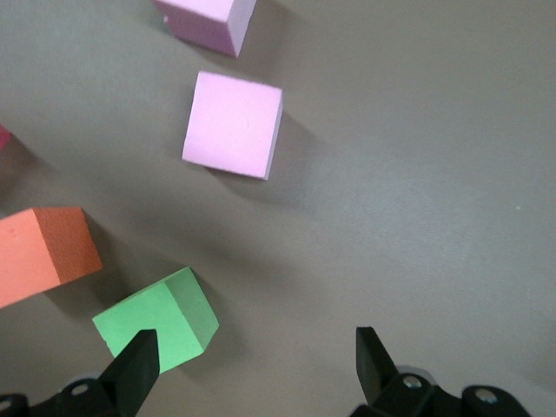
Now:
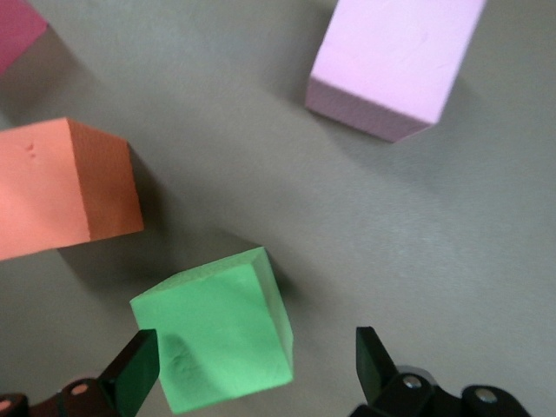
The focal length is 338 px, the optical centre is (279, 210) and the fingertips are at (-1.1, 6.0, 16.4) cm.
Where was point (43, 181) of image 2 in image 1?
[23, 251]
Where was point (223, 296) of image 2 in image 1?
[151, 306]
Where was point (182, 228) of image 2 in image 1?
[130, 261]
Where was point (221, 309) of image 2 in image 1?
[150, 314]
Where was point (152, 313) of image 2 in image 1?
[107, 324]
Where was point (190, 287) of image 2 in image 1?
[129, 303]
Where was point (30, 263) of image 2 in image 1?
[24, 305]
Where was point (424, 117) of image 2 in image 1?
[256, 174]
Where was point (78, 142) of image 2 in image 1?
[42, 221]
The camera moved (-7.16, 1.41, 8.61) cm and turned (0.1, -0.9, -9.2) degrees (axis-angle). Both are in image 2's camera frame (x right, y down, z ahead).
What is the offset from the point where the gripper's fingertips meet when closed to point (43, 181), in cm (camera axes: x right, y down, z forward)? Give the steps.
In image 1: (23, 251)
Lens distortion: small
With the camera's turn undone = (23, 251) rotated by (-0.1, 0.9, 9.2) degrees = (28, 211)
Shift in y = 211 − 181 = 30 px
Pixels from centre = 211 − 210 = 1 px
Depth = (focal length × move down − pixels from centre × move ahead) / shift = (338 × 1.41 − 1 × 8.61) / 30 = (476.58 − 8.61) / 30 = 467.97 / 30 = 15.6 cm
Right of the camera ≈ -11.1 cm
Down from the camera ≈ -1.3 cm
From the fingertips = (right, down, depth) − fingertips = (-11.1, -1.3, 15.6) − (-1.1, 6.0, 16.4) = (-10.0, -7.3, -0.8) cm
Is that point where the fingertips would close? no
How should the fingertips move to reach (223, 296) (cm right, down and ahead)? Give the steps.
In image 1: (151, 306)
Lens distortion: small
With the camera's turn undone = (151, 306) rotated by (-0.1, 0.9, 9.2) degrees = (143, 285)
Shift in x = 143 − 223 = -80 px
Pixels from centre = 143 − 279 = -136 px
Depth = (focal length × move right − pixels from centre × move ahead) / shift = (338 × (-7.16) − (-136) × 8.61) / (-80) = (-2420.08 − (-1170.96)) / (-80) = -1249.12 / (-80) = 15.6 cm
Right of the camera = (x − centre x) × depth / focal length = (223 − 279) × 15.6 / 338 = -2.6 cm
Down from the camera = (y − centre y) × depth / focal length = (296 − 210) × 15.6 / 338 = 4.0 cm
From the fingertips = (right, down, depth) − fingertips = (-2.6, 4.0, 15.6) − (-1.1, 6.0, 16.4) = (-1.5, -2.0, -0.8) cm
Is that point where the fingertips would close? no
